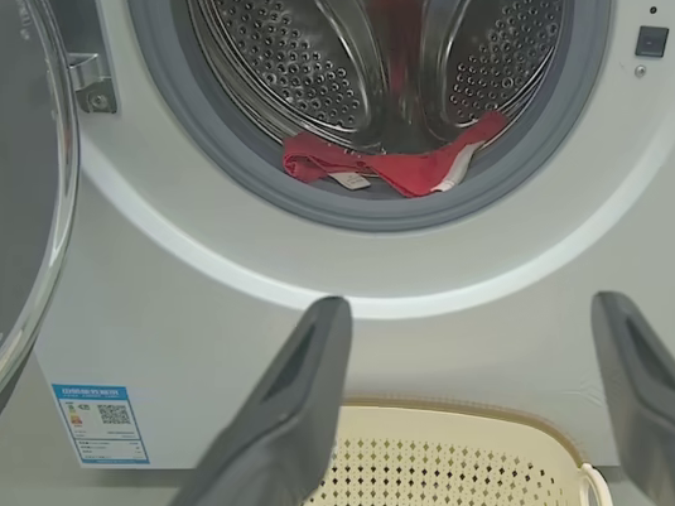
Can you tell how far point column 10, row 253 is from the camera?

Looks like 33.9 centimetres.

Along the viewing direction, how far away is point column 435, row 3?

About 44.4 centimetres from the camera.

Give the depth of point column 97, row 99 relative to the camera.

Looks like 45.0 centimetres.

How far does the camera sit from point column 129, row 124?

Looks like 45.7 centimetres.

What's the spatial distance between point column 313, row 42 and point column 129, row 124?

Close to 14.2 centimetres.

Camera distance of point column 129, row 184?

Approximately 47.8 centimetres.

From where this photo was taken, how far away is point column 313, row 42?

I'd estimate 47.0 centimetres.

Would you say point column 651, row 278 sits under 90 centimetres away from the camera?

Yes.

